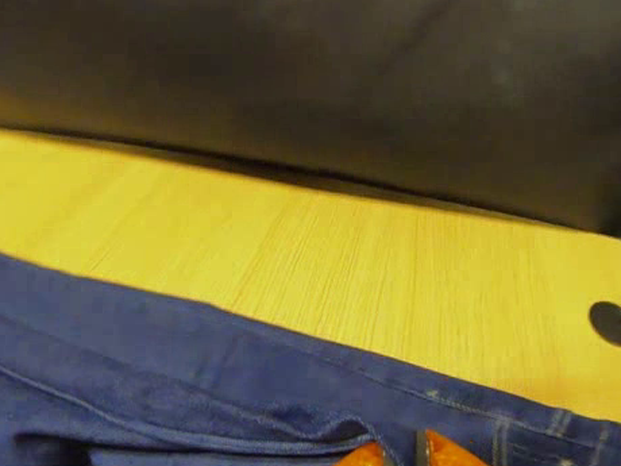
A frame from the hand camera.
the spot at (89,311) camera depth ... 29.3 cm.
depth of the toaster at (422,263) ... No toaster in view.
pixel of the table ... (351,265)
